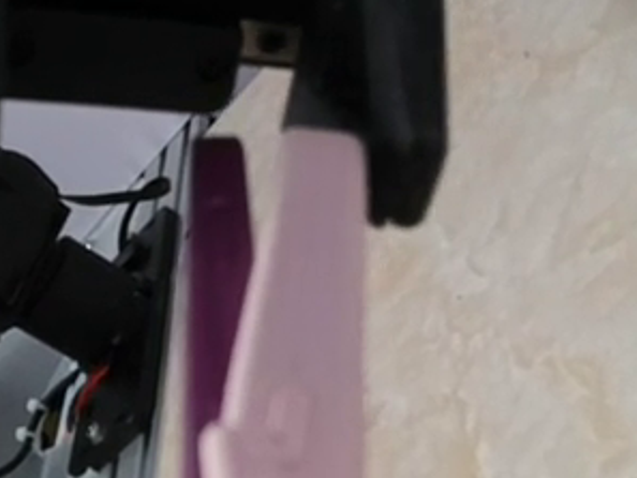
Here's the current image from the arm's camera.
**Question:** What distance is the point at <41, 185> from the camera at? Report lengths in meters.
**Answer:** Looks like 0.606 m.

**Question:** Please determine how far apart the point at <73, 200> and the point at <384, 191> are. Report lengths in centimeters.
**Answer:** Around 54.6 cm, point to point.

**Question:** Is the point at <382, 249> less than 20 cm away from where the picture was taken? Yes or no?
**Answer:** no

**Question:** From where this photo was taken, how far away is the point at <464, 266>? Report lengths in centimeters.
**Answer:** 40.4 cm or so.

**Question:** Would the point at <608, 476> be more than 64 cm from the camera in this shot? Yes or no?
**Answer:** no

